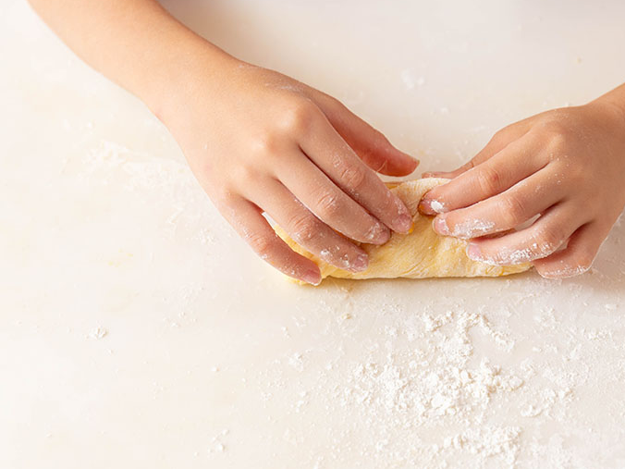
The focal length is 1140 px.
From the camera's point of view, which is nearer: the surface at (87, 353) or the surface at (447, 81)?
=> The surface at (87, 353)
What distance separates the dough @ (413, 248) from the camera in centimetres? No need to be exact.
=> 66 cm
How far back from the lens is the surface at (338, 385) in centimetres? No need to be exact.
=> 62 cm
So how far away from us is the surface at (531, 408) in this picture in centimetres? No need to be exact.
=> 61 cm
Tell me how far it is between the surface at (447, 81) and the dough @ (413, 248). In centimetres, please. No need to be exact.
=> 16 cm
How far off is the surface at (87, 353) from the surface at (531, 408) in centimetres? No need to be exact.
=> 24 cm
